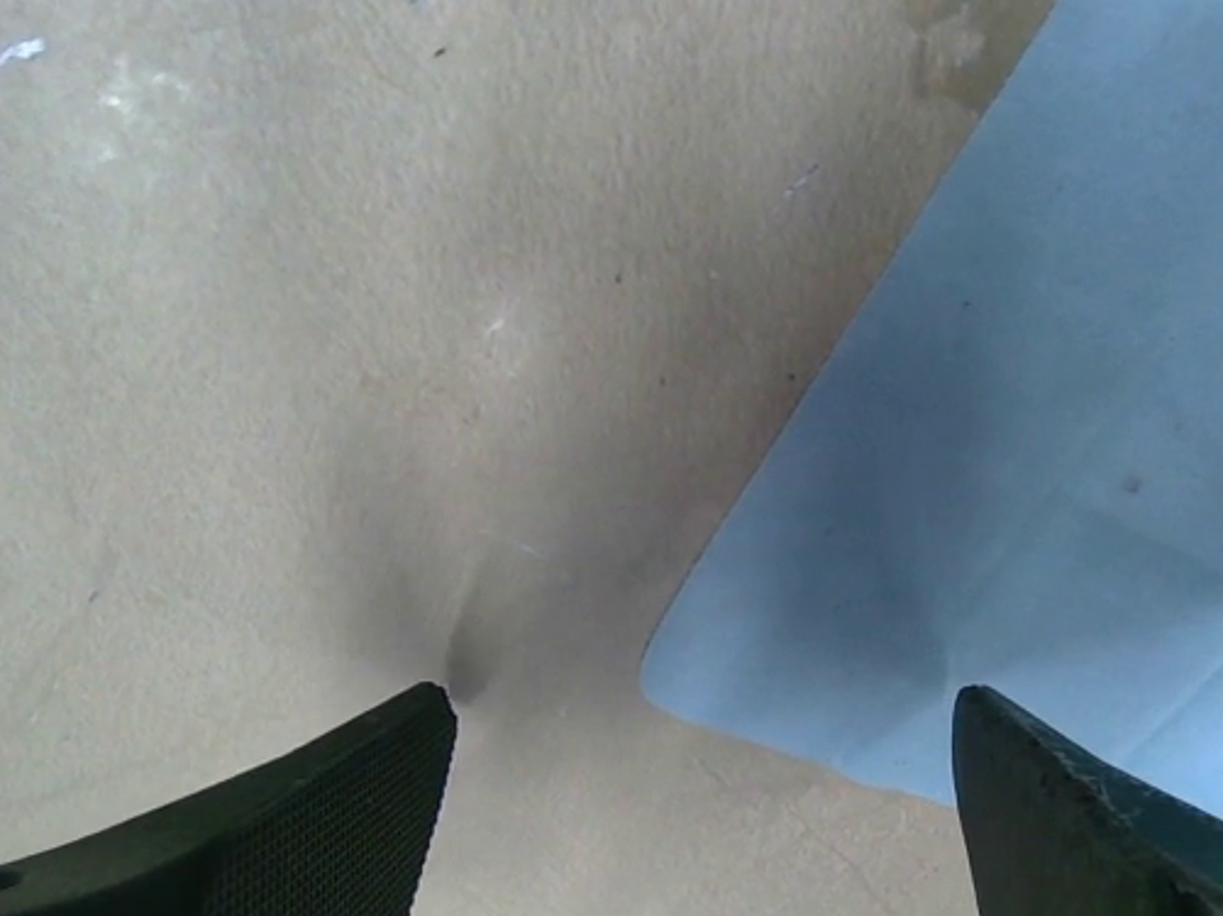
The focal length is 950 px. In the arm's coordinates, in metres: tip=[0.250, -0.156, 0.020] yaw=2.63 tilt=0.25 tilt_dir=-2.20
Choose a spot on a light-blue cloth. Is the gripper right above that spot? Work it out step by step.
Light-blue cloth: pixel (1150, 455)
Where the gripper would land: (702, 674)
Offset right in the picture ≈ 0.065 m
Offset up in the picture ≈ 0.039 m
Picture right, in the arm's axes = (cos(yaw), sin(yaw)) = (cos(2.63), sin(2.63)) = (-0.872, 0.490)
Picture up, in the arm's axes = (-sin(yaw), cos(yaw)) = (-0.490, -0.872)
Move = offset right × picture right + offset up × picture up = 0.065 × (-0.872, 0.490) + 0.039 × (-0.490, -0.872) = (-0.076, -0.002) m
Target = tip + move = (0.250, -0.156) + (-0.076, -0.002) = (0.174, -0.158) m
Distance to move = √((-0.076)² + (-0.002)²) = 0.076 m
Lined up (within 0.02 m)? 0.076 ≥ 0.02, so no
